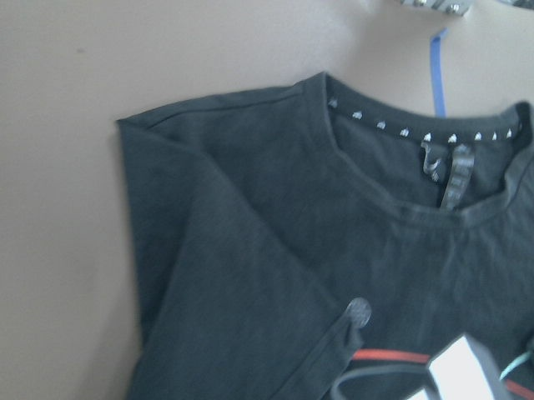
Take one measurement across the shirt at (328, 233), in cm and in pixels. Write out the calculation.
Real size ≈ 21.8 cm
Opposite edges: (323, 72), (334, 378)
Size in pixels = sqrt((334 - 323)^2 + (378 - 72)^2) = 306 px
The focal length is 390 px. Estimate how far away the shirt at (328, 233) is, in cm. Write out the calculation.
Distance = focal length * real size / size in pixels = 390 * 21.8 / 306 = 27.8 cm
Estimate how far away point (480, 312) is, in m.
0.282
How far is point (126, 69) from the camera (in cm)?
26.6
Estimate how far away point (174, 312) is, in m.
0.236
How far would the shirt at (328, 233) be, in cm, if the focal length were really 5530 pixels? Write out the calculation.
Distance = focal length * real size / size in pixels = 5530 * 21.8 / 306 = 394.0 cm
